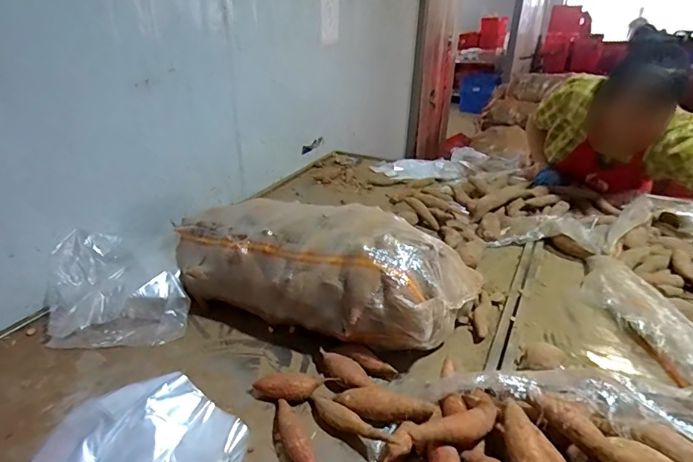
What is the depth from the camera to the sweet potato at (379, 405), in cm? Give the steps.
Opposite edges: (340, 392), (425, 420)
Real size parallel to the image plane: about 15.3 cm
Size in pixels = sqrt((425 - 340)^2 + (420 - 392)^2) = 89 px
Focal length: about 430 px
Distance from the camera = focal length * real size / size in pixels = 430 * 15.3 / 89 = 73.9 cm
